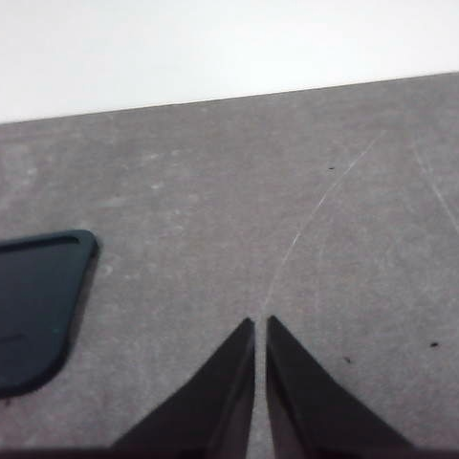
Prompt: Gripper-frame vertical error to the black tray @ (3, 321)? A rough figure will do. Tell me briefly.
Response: You'd move 4 in down.

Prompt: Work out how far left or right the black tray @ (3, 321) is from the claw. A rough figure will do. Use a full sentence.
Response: Laterally, the black tray @ (3, 321) lies away from the gripper tips by 7 in to the left.

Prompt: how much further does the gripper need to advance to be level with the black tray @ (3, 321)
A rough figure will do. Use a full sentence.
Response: Moving straight along its axis, the tool tip reaches the level of the black tray @ (3, 321) after 6 in.

